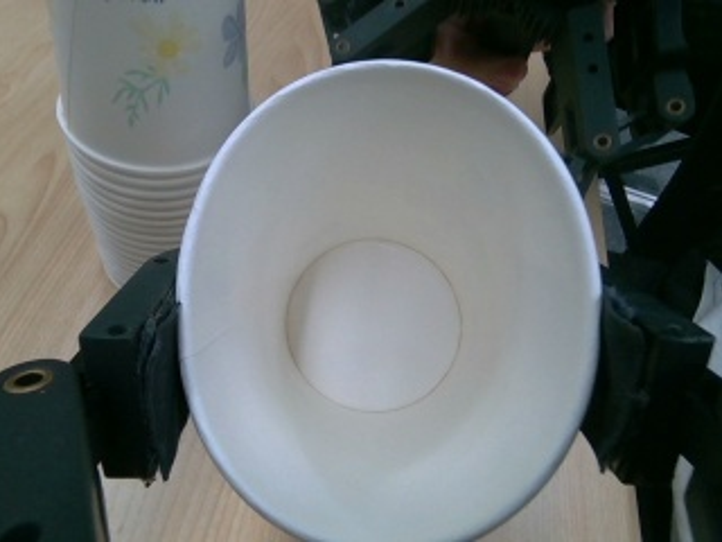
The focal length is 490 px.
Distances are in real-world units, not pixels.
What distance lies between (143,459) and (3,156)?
0.897 feet

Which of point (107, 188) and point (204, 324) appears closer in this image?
point (204, 324)

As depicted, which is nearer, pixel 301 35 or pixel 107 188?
pixel 107 188

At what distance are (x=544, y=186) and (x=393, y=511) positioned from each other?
61 mm

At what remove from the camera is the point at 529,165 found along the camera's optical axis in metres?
0.088

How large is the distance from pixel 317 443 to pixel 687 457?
0.196 feet

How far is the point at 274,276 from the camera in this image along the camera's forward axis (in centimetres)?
11.4

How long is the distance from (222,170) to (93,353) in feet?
0.121

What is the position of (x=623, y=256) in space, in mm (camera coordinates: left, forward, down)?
(-200, 395, -11)

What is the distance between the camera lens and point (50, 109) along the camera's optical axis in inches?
11.37

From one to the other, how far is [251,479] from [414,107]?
70 millimetres

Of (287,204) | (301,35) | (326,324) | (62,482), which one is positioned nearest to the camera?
(62,482)

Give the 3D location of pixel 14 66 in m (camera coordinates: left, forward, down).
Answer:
(0.229, 0.302, -0.135)

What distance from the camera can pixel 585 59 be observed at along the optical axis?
16.1 cm

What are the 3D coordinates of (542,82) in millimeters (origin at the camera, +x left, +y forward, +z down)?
(-155, 437, -162)

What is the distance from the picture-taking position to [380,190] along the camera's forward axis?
111mm

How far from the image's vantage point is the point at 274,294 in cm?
11.6

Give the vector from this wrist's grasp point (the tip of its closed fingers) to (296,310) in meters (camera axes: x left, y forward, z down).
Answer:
(0.017, 0.017, 0.008)

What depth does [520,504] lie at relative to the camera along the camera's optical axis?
76mm

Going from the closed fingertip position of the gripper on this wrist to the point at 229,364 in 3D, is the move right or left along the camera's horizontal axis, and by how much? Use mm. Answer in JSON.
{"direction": "left", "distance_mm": 24}

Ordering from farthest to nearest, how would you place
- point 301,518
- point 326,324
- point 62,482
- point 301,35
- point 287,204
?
point 301,35 > point 326,324 > point 287,204 > point 301,518 > point 62,482

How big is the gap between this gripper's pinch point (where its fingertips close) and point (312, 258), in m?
0.021

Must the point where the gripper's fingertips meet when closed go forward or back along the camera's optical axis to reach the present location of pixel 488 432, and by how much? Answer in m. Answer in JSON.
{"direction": "back", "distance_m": 0.021}

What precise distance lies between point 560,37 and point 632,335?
0.128 m

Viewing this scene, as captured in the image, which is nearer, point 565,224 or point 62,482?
point 62,482

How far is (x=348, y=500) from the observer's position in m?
0.083

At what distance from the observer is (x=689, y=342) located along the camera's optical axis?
7.2cm
